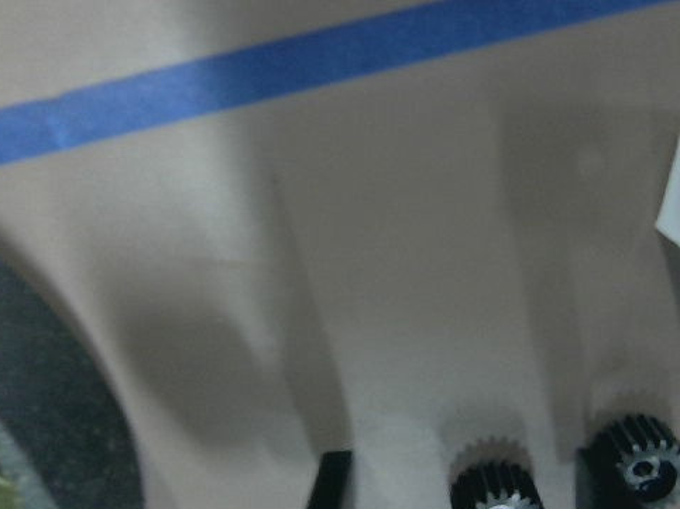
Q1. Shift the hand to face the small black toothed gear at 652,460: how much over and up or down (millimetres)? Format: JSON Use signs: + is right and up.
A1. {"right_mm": 43, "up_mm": 10}

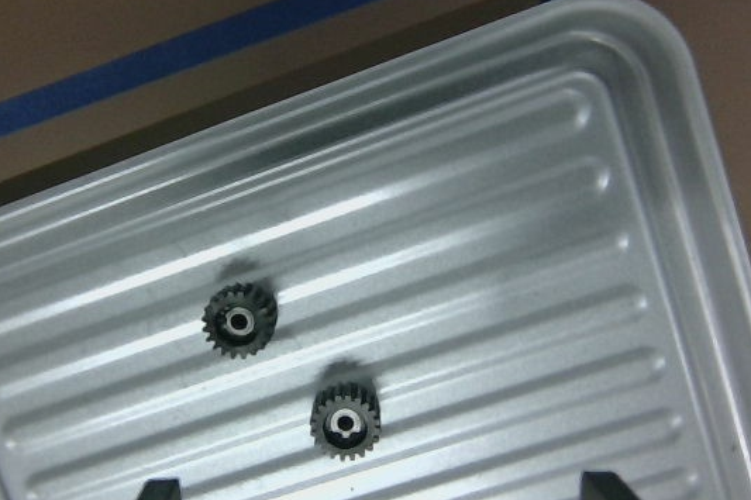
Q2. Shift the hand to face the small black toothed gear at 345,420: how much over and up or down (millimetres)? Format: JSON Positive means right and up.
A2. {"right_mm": -7, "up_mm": 4}

